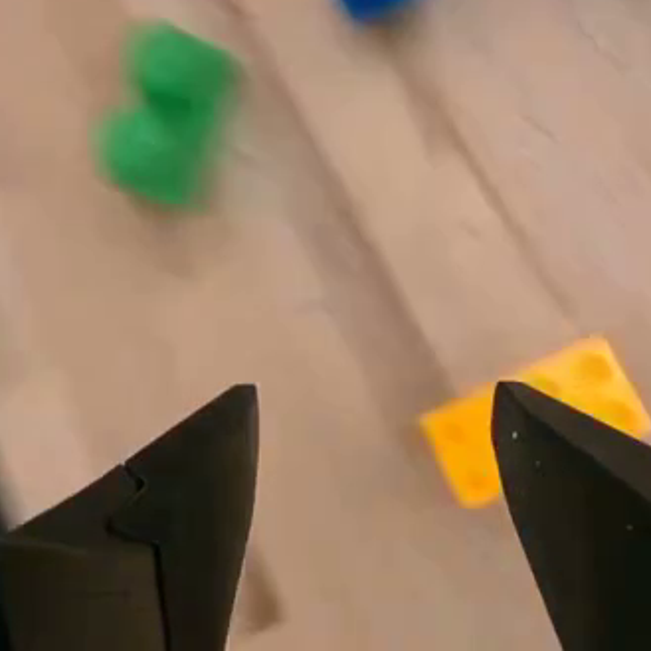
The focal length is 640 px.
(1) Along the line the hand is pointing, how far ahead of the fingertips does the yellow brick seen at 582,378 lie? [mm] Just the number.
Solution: 81
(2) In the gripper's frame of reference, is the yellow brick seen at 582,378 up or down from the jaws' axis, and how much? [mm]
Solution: down 37
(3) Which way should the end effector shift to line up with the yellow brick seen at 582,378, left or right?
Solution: right
